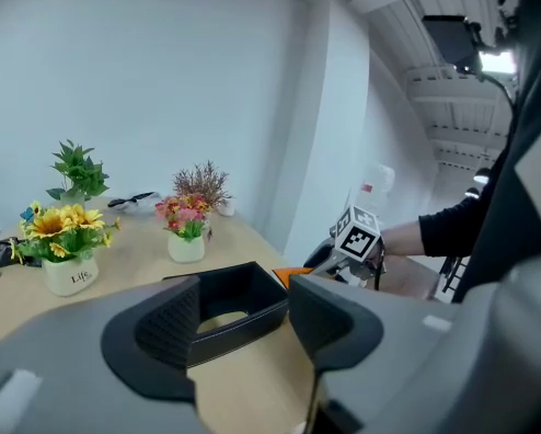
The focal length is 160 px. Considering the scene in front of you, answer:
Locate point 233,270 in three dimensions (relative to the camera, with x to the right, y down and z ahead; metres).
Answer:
(-0.075, 0.113, 0.338)

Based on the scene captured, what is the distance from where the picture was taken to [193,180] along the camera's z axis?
0.569 m

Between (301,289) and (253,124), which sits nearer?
(301,289)

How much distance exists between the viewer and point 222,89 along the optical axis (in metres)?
0.775

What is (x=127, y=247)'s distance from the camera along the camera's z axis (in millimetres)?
387

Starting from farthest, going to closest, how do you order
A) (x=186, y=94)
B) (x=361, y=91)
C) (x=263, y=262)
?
(x=361, y=91) → (x=186, y=94) → (x=263, y=262)

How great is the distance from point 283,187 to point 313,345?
1129 millimetres

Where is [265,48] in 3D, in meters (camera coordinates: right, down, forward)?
(0.009, -1.126, 0.795)

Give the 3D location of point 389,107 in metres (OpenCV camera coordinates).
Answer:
(1.578, -1.335, 1.663)

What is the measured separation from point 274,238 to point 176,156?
2.818ft

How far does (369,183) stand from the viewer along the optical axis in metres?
1.533

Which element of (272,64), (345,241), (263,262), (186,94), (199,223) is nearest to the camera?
(345,241)

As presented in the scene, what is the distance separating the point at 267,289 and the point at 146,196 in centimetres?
69.6

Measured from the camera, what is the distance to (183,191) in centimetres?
54.3

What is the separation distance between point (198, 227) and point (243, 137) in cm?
75.3

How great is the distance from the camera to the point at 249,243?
653 mm

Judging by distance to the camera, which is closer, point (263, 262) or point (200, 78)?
point (263, 262)

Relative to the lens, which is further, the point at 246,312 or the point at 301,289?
the point at 246,312

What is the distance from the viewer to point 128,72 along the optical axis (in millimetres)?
468

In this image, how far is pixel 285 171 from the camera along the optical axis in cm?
115.7

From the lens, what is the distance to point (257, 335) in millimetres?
284

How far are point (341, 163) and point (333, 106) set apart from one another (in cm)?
39.7

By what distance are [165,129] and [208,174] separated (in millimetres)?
465
